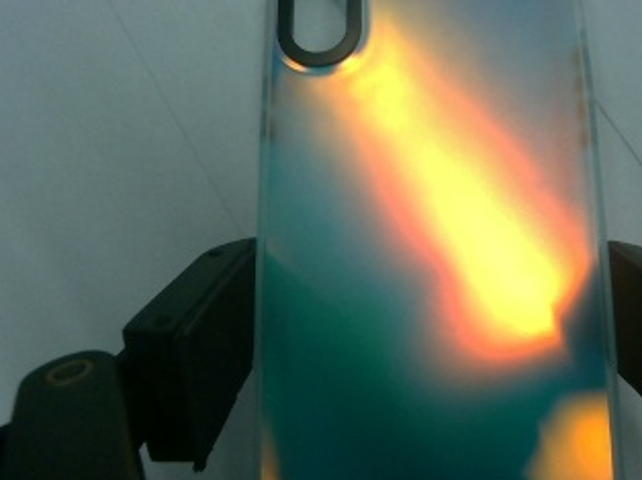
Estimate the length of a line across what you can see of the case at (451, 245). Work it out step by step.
Physical size: about 6.4 cm
Edge pixels: (262, 249), (602, 243)
Size in the image = sqrt((602 - 262)^2 + (249 - 243)^2) = 340 px
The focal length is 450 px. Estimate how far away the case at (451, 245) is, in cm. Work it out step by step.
Depth = focal length * physical size / size in the image = 450 * 6.4 / 340 = 8.5 cm
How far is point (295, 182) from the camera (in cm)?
8.7
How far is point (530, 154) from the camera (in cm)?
8.6
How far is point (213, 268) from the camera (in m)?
0.077
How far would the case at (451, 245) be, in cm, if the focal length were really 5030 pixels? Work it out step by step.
Depth = focal length * physical size / size in the image = 5030 * 6.4 / 340 = 94.7 cm
